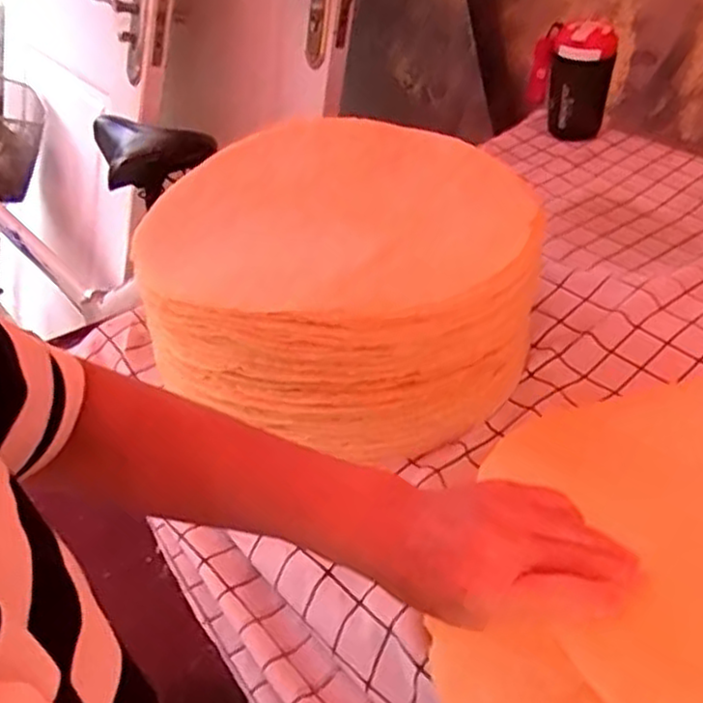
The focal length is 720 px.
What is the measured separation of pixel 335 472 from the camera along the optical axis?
398 millimetres

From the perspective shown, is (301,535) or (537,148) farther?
(537,148)

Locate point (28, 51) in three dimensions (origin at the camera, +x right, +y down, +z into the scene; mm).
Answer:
(-720, -669, 1605)

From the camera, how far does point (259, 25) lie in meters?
1.25

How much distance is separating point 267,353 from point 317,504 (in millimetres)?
186

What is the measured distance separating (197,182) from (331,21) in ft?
2.09

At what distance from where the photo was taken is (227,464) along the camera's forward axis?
0.40 metres

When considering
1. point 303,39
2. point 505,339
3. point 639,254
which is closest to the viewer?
point 505,339

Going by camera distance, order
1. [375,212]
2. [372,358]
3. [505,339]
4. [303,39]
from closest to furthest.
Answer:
1. [372,358]
2. [505,339]
3. [375,212]
4. [303,39]

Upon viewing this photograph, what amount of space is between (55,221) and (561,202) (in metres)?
1.25

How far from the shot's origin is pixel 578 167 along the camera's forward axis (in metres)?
1.00

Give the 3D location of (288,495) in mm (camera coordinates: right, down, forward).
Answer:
(-34, 79, 392)

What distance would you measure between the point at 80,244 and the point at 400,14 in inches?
35.43

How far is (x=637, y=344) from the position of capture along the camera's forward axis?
2.364 ft

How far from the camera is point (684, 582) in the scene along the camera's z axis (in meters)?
0.49

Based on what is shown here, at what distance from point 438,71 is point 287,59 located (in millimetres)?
398

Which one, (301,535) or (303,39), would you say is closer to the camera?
(301,535)

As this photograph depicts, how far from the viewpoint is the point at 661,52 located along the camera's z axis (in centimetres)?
112.0

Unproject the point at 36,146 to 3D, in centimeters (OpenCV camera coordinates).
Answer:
(-74.1, -48.2, 169.1)

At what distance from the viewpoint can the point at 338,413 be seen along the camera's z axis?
581 mm

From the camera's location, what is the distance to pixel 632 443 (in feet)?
1.98

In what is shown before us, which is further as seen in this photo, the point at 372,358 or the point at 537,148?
the point at 537,148

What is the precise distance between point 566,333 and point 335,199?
275 millimetres
